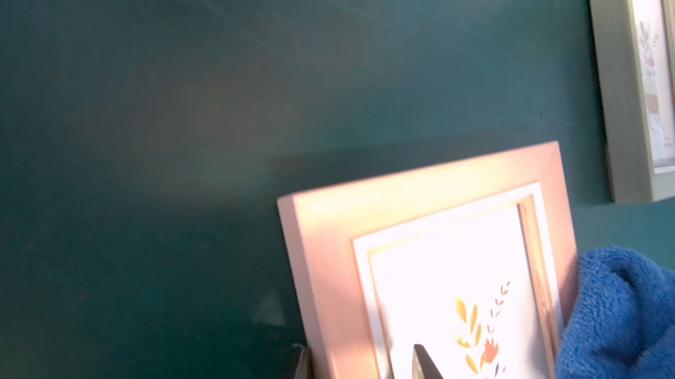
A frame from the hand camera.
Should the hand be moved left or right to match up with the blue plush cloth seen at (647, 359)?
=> Hmm, right.
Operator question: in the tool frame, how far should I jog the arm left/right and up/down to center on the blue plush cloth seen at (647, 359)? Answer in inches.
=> Move 5.0 in right and 1.2 in down.
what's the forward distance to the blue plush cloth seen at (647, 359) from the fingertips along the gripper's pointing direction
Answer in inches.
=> Something like 0.5 in.
